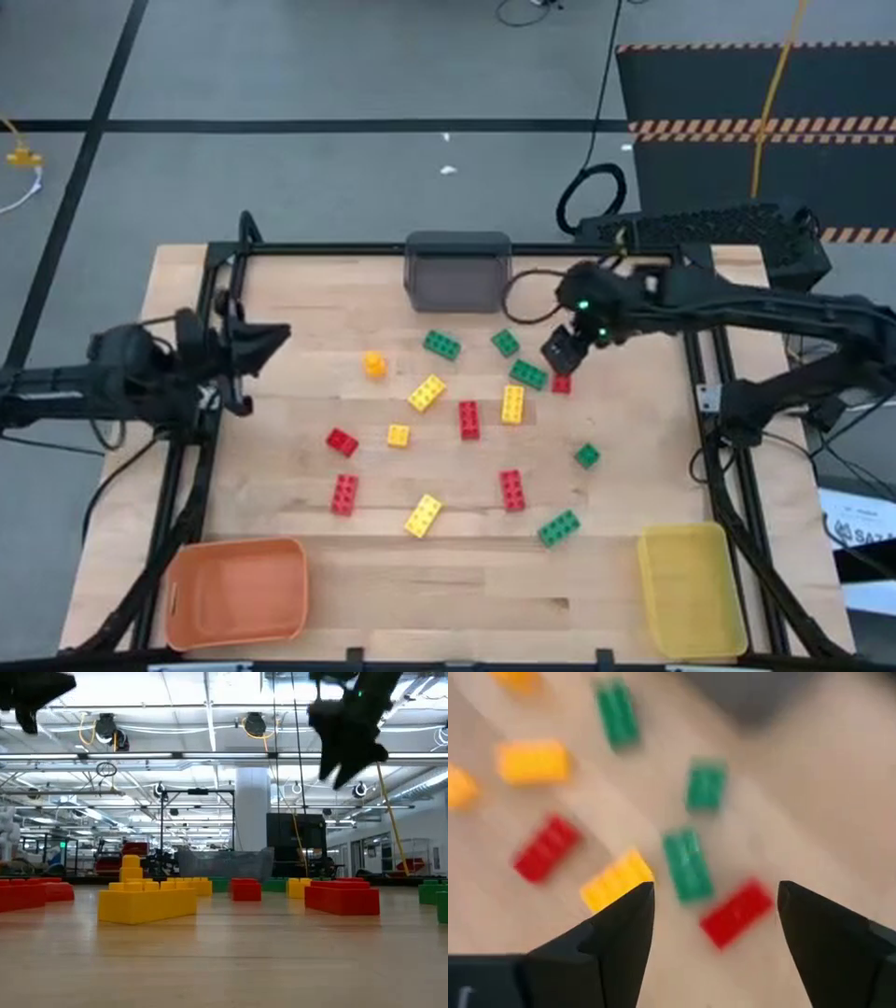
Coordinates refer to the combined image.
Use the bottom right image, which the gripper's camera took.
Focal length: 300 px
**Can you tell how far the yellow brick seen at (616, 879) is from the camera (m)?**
Maybe 0.263 meters.

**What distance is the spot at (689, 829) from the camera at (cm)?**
About 27.7 centimeters.

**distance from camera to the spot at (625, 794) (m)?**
It's about 0.292 meters away.

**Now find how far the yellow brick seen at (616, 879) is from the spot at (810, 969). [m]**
The distance is about 0.200 meters.

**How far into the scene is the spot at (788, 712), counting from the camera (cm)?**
Roughly 27.5 centimeters.

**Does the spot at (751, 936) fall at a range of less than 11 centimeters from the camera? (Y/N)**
N

